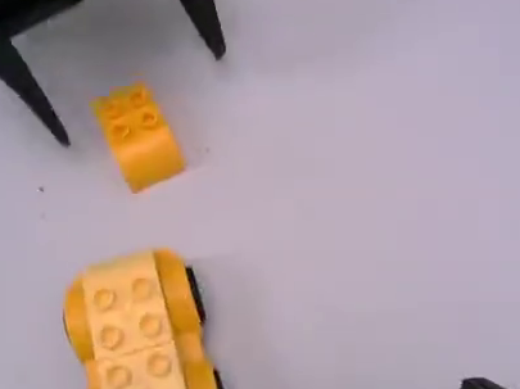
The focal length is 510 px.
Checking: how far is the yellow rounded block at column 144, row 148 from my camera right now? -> It's roughly 0.260 meters from the lens.
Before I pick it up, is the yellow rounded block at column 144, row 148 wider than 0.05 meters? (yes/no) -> no
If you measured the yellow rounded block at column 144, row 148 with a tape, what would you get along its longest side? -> Probably 0.056 meters.
